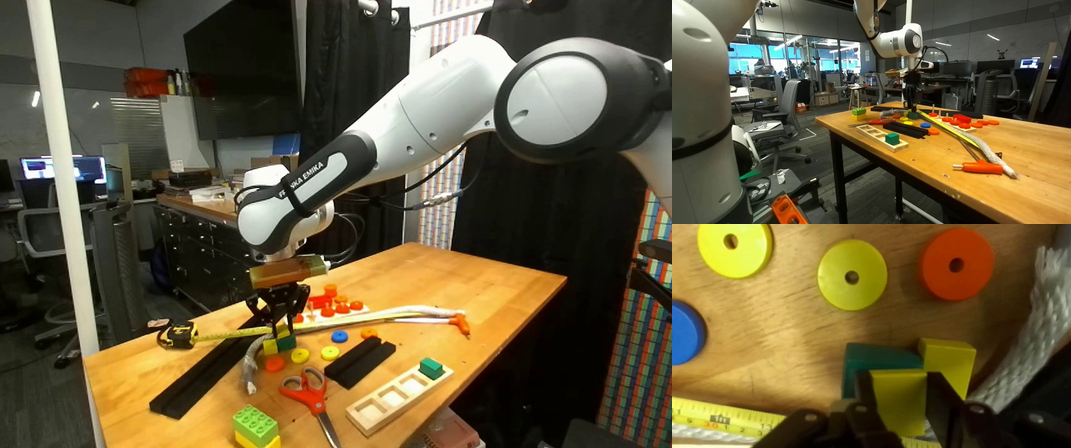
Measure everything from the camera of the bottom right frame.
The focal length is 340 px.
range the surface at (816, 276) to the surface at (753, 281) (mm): 35
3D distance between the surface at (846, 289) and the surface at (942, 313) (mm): 57
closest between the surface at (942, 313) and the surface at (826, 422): surface at (826, 422)
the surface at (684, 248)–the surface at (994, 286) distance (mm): 168
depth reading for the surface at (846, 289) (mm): 180
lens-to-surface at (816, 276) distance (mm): 187
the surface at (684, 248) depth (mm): 177
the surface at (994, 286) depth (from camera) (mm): 195
